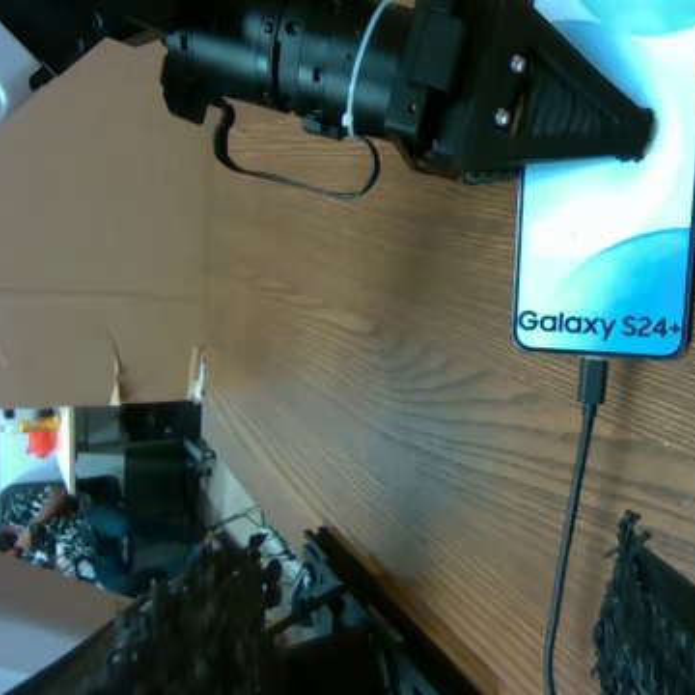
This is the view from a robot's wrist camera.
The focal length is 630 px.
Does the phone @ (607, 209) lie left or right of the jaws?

right

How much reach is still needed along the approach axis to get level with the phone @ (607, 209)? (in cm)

21.7 cm

